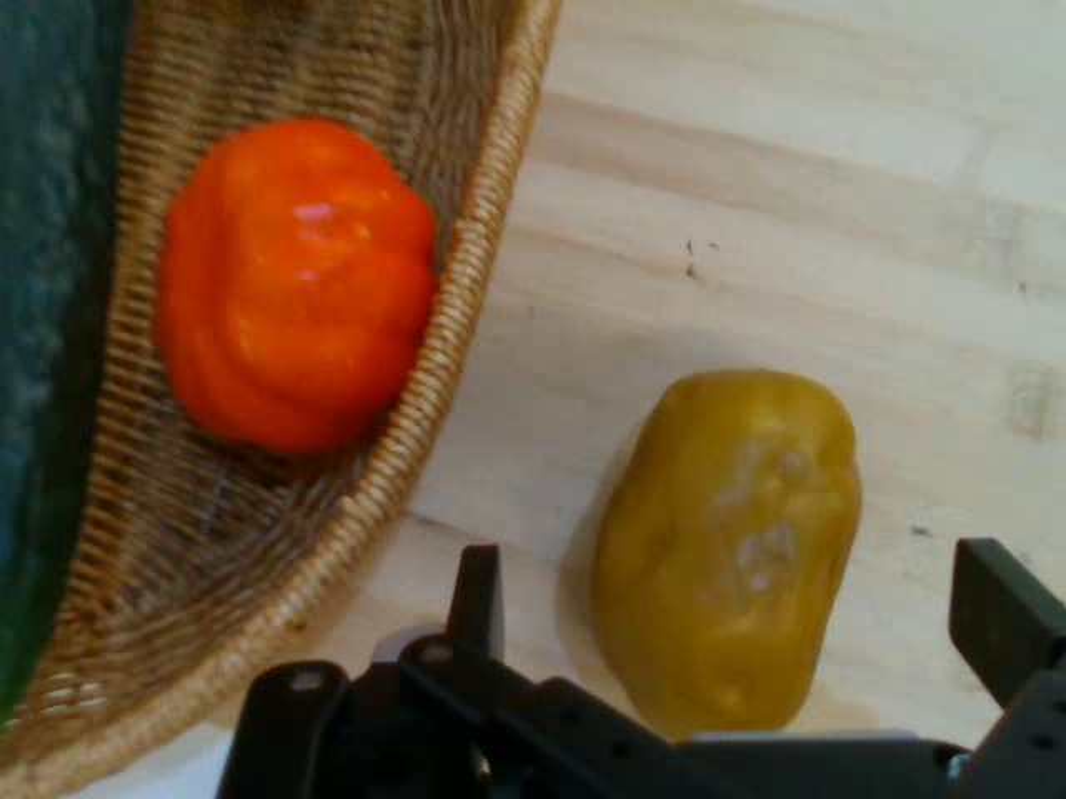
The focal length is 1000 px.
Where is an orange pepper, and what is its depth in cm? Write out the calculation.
Position in the image: (297, 282)
Edge pixels: (269, 449), (323, 120)
Size in the image = √((323 − 269)² + (449 − 120)²) = 333 px
Real size ≈ 8.1 cm
Depth = focal length × real size / size in the image = 1000 × 8.1 / 333 = 24.3 cm
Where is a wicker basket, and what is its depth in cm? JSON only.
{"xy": [212, 548], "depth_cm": 27.9}
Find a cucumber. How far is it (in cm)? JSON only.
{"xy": [60, 45], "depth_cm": 24.8}
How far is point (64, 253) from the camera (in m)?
0.235
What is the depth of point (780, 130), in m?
0.314
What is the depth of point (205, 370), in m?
0.238
